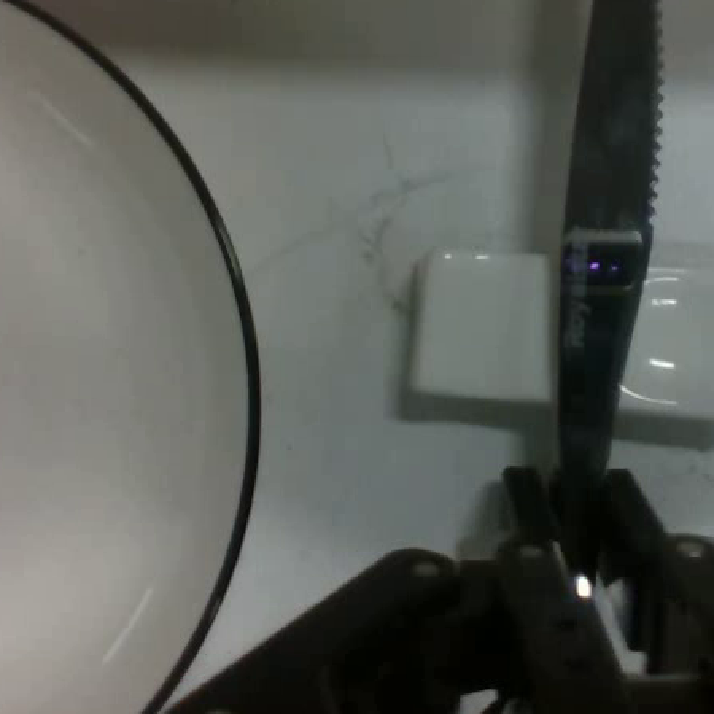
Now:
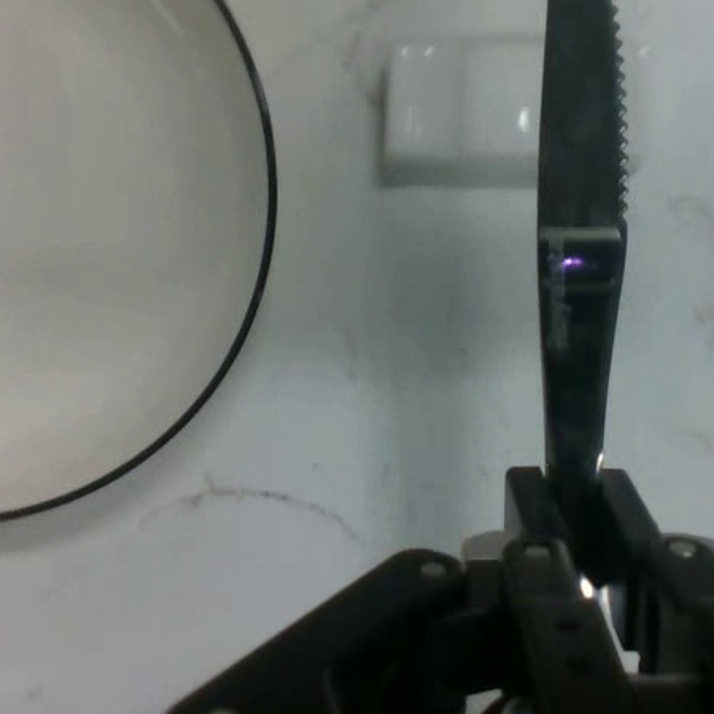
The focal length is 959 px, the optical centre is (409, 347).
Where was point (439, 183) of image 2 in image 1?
[480, 419]
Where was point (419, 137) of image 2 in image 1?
[458, 370]
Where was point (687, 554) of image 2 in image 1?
on the gripper
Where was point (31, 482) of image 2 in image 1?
out of view
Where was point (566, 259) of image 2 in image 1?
moved
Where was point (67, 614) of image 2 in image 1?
out of view
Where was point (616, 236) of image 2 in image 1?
moved
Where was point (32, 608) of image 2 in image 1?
out of view
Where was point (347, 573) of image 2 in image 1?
out of view
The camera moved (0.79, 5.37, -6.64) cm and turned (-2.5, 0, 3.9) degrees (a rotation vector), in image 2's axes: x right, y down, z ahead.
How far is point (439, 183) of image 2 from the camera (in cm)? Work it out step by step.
In image 1: (480, 419)
Lens distortion: small
Corrected for the turn = (480, 419) rotated by (2.5, 0, -3.9) degrees = (483, 372)
Parallax in y = 372 − 183 = 189 px
Pixels from centre = 372 − 347 = 25 px
Depth = (focal length × move down − pixels from centre × move ahead) ÷ parallax = (959 × 5.37 − 25 × (-6.64)) ÷ 189 = (5149.83 − (-166)) ÷ 189 = 5315.83 ÷ 189 = 28.1 cm
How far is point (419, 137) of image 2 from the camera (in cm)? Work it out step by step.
In image 1: (458, 370)
Lens distortion: small
Corrected for the turn = (458, 370) rotated by (2.5, 0, -3.9) degrees = (458, 325)
Parallax in y = 325 − 137 = 188 px
Pixels from centre = 325 − 347 = -22 px
Depth = (focal length × move down − pixels from centre × move ahead) ÷ parallax = (959 × 5.37 − (-22) × (-6.64)) ÷ 188 = (5149.83 − 146.08) ÷ 188 = 5003.75 ÷ 188 = 26.6 cm
